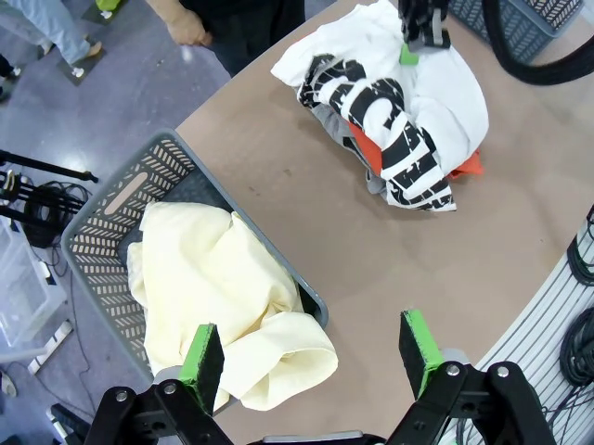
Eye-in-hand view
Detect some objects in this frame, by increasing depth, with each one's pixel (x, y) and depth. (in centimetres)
cream fabric cloth: [194, 264]; 38.1 cm
orange cloth: [372, 154]; 41.3 cm
gray plastic basket: [95, 244]; 43.3 cm
clear plastic bin: [11, 235]; 135.8 cm
white power strip: [66, 328]; 137.6 cm
clear plastic bin: [29, 294]; 143.4 cm

